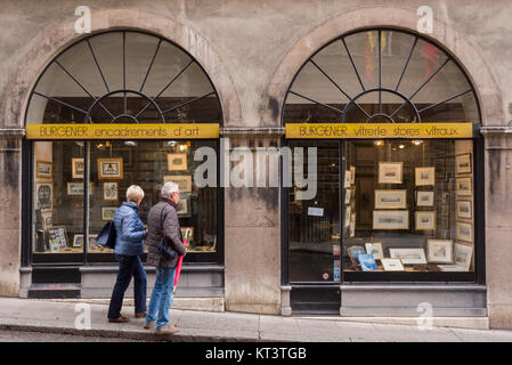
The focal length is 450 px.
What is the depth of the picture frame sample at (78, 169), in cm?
838.3
